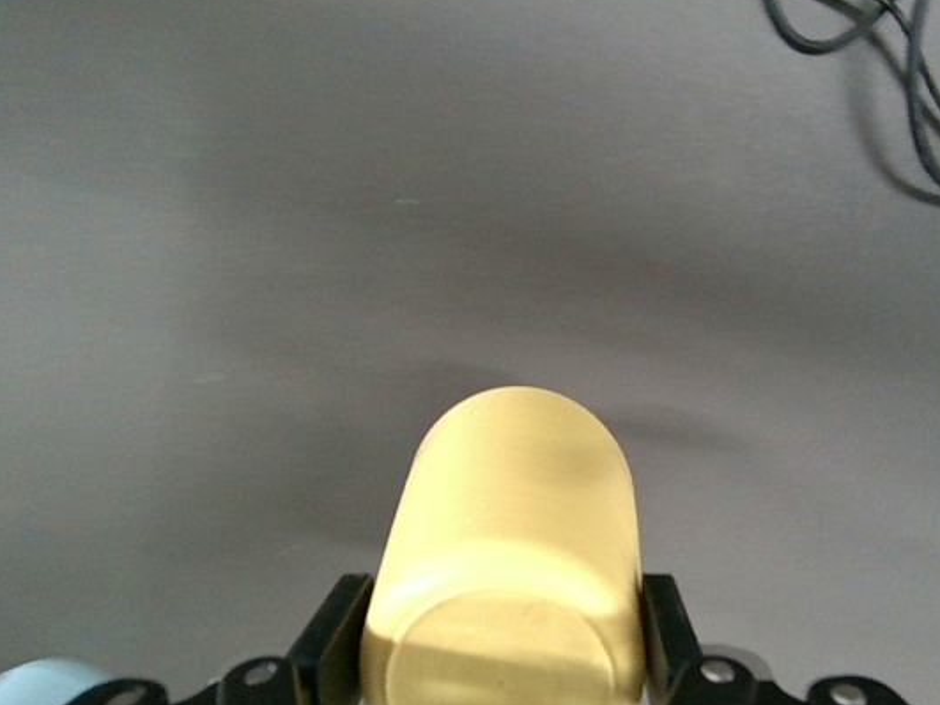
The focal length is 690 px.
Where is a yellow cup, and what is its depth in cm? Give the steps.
Position in the image: (503, 654)
Edges: (374, 592), (638, 592)
Span in pixels = 638 - 374 = 264 px
Real span ≈ 5.2 cm
Distance = focal length × real span / span in pixels = 690 × 5.2 / 264 = 13.6 cm
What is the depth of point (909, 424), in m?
0.28
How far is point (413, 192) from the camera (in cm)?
26.9
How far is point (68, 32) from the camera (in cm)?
26.0
